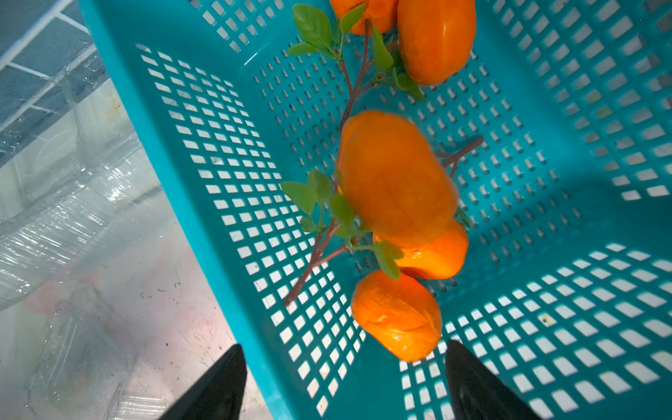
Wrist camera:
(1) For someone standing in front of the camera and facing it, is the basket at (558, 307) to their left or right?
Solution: Left
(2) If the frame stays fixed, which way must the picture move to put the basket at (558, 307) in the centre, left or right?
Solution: Left
